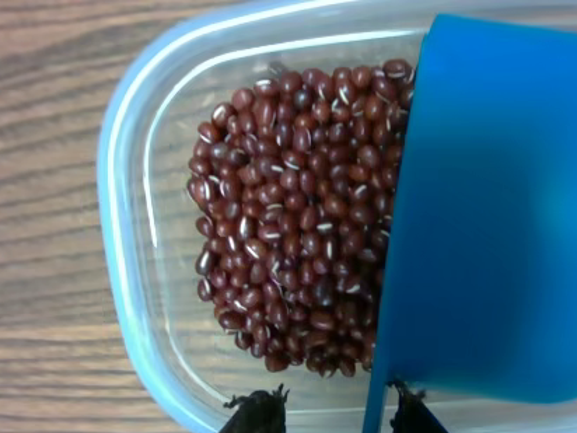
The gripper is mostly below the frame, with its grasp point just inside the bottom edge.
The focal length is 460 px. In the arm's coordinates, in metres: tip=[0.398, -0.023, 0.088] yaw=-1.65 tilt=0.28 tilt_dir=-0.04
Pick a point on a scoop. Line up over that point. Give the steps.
Scoop: at (539, 216)
Going straight down, the gripper lands at: (347, 339)
Error right in the picture ≈ 0.040 m
Error up in the picture ≈ 0.041 m
Picture right, in the arm's axes = (cos(yaw), sin(yaw)) = (cos(-1.65), sin(-1.65)) = (-0.079, -0.997)
Picture up, in the arm's axes = (-sin(yaw), cos(yaw)) = (0.997, -0.079)
Move = error right * picture right + error up * picture up = 0.040 * (-0.079, -0.997) + 0.041 * (0.997, -0.079) = (0.038, -0.043) m
New position = tip + move = (0.398, -0.023) + (0.038, -0.043) = (0.436, -0.066) m
Distance to move = sqrt(0.038^2 + (-0.043)^2) = 0.057 m
Lined up already (within 0.02 m)? 0.057 >= 0.02, so no
